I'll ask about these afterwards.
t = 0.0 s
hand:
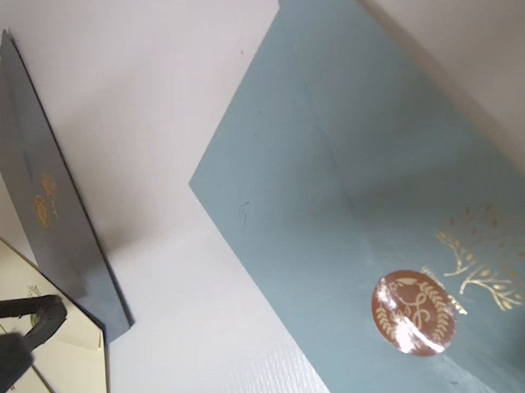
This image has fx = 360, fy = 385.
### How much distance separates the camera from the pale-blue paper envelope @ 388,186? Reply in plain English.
The pale-blue paper envelope @ 388,186 has a depth from the camera of 12.4 cm.

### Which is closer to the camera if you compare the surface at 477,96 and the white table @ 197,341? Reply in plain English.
From the camera's viewpoint, the closer of the surface at 477,96 and the white table @ 197,341 is the surface at 477,96.

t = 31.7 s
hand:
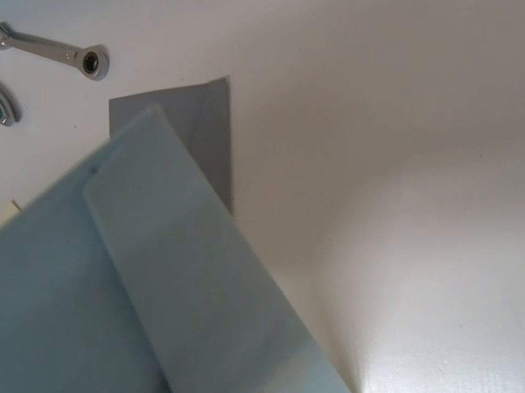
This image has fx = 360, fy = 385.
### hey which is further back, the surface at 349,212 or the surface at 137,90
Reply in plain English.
Of the surface at 349,212 and the surface at 137,90, the more distant from the viewpoint is the surface at 137,90.

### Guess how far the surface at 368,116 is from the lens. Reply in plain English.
From where the picture was taken, the surface at 368,116 is about 22.8 cm away.

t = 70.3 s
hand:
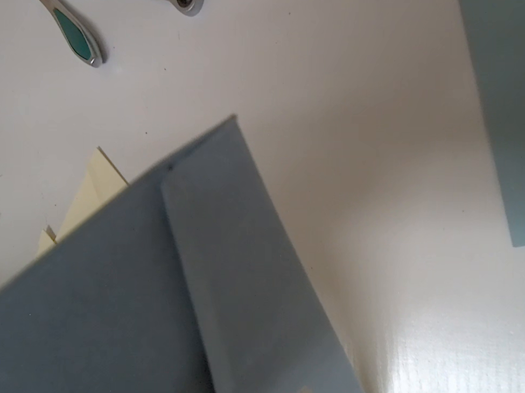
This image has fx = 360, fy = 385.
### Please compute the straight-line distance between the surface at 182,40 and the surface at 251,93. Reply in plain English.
The segment joining the surface at 182,40 and the surface at 251,93 has a length of 7.5 cm.

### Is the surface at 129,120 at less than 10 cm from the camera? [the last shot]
no

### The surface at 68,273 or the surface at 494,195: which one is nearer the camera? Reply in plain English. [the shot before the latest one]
Checking the surface at 68,273 against the surface at 494,195, the one with less depth is the surface at 68,273.

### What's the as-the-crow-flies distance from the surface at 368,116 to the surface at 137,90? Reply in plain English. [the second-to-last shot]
Taking depth into account, the surface at 368,116 and the surface at 137,90 are 18.4 cm apart.

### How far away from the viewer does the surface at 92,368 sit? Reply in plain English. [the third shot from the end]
Relative to the camera, the surface at 92,368 sits at a depth of 28.6 cm.

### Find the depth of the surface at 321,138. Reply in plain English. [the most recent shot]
The surface at 321,138 sits 23.2 cm from the camera.

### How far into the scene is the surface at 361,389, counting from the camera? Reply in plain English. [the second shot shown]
The distance between the camera and the surface at 361,389 comes out to 21.5 cm.

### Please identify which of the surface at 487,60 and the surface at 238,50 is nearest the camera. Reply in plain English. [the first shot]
Weighing the surface at 487,60 against the surface at 238,50 for camera distance, the nearer is the surface at 487,60.

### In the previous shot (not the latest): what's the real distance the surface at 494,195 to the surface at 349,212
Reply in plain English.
The distance of the surface at 494,195 from the surface at 349,212 is about 8.3 cm.

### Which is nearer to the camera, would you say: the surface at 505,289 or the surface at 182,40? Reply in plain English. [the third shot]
Of the two, the surface at 505,289 and the surface at 182,40, the one nearest the camera is the surface at 505,289.

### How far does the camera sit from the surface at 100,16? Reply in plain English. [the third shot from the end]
The distance between the lens and the surface at 100,16 is 21.5 cm.

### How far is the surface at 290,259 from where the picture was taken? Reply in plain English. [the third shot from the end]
The surface at 290,259 sits 15.4 cm from the camera.

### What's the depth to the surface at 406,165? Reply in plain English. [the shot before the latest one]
The estimated depth of the surface at 406,165 from the camera is 21.6 cm.

